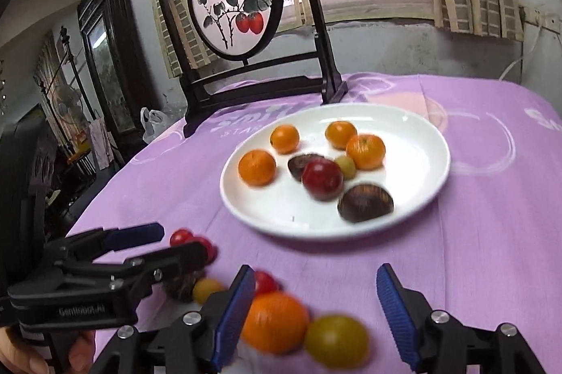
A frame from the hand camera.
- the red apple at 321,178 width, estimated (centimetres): 3.8
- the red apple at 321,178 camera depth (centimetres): 22.6
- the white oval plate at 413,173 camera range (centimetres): 24.4
